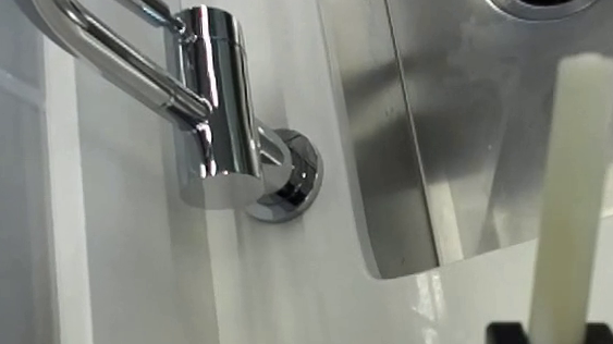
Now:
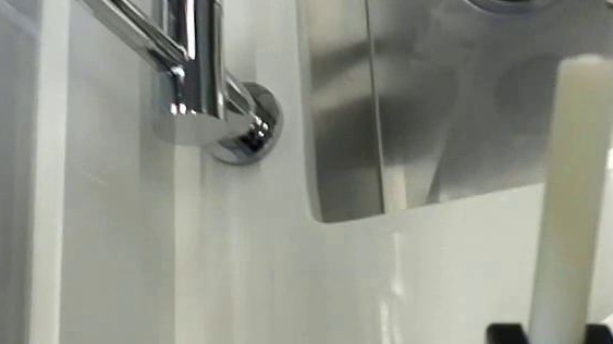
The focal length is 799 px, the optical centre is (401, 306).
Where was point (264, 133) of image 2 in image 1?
[303, 184]
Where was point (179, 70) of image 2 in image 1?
[204, 126]
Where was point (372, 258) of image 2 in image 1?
[443, 313]
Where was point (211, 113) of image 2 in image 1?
[246, 171]
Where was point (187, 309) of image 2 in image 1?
out of view
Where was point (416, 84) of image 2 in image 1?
[454, 107]
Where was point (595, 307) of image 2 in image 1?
out of view
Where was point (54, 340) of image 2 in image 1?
out of view
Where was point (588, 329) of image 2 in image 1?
on the gripper
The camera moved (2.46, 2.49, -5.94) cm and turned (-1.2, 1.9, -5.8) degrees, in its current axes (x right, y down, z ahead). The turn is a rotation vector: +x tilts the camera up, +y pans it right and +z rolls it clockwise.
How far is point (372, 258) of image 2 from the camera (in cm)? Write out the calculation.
Match in image 1: (443, 313)
Lens distortion: small
Without the rotation = (443, 313) rotated by (1.2, -1.9, 5.8) degrees = (416, 299)
Shift in x = 416 - 372 = 44 px
Pixels from centre = 416 - 401 = 15 px
Depth = (focal length × move right - pixels from centre × move ahead) / shift = (799 × 2.46 - 15 × (-5.94)) / 44 = (1965.54 - (-89.1)) / 44 = 2054.64 / 44 = 46.7 cm
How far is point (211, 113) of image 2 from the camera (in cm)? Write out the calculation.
Match in image 1: (246, 171)
Lens distortion: small
Without the rotation = (246, 171) rotated by (1.2, -1.9, 5.8) degrees = (233, 136)
Shift in y = 136 - 113 = 23 px
Pixels from centre = 136 - 306 = -170 px
Depth = (focal length × move down - pixels from centre × move ahead) / shift = (799 × 2.49 - (-170) × (-5.94)) / 23 = (1989.51 - 1009.8) / 23 = 979.71 / 23 = 42.6 cm
